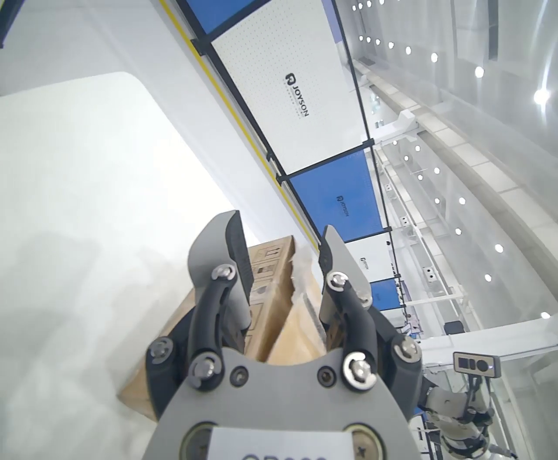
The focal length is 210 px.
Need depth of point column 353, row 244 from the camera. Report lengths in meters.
3.5 m.
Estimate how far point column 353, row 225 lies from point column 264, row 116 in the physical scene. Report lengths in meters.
2.0 m.
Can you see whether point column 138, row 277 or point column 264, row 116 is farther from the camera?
Point column 264, row 116.
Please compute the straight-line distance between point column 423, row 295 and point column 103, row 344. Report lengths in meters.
8.3 m.
